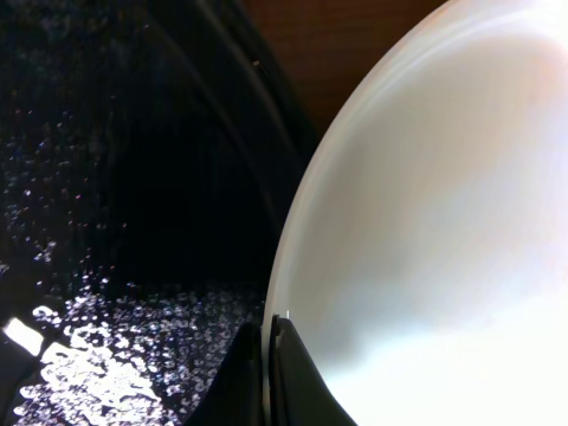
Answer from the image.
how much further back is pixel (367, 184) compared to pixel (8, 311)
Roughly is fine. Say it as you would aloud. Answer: three centimetres
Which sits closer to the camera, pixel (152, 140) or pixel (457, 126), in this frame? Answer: pixel (152, 140)
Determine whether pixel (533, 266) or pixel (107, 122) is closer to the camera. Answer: pixel (107, 122)
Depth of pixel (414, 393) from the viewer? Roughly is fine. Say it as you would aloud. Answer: fifteen centimetres
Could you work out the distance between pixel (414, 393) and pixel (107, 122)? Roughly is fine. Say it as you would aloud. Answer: fourteen centimetres
